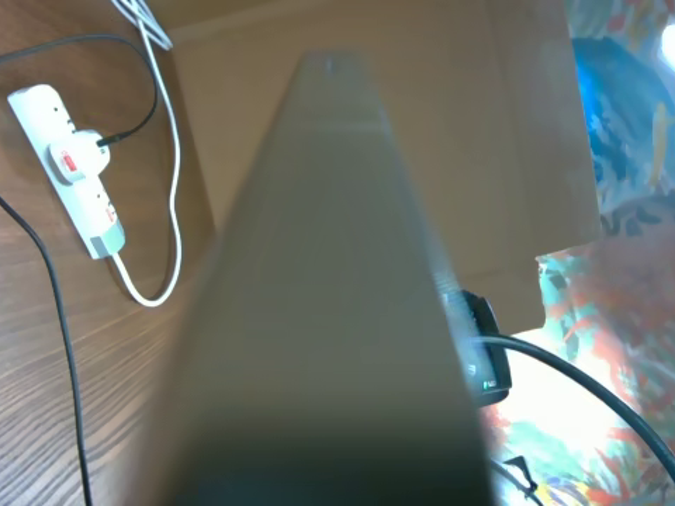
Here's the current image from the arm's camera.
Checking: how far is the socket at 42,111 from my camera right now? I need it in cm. around 48.5 centimeters
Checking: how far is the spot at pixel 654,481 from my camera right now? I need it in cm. around 247.7 centimeters
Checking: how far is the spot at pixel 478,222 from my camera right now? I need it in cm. around 93.3 centimeters
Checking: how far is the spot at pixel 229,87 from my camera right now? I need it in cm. around 94.9 centimeters
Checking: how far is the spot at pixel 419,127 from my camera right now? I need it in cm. around 91.5 centimeters
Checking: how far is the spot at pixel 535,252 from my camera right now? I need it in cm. around 93.8 centimeters
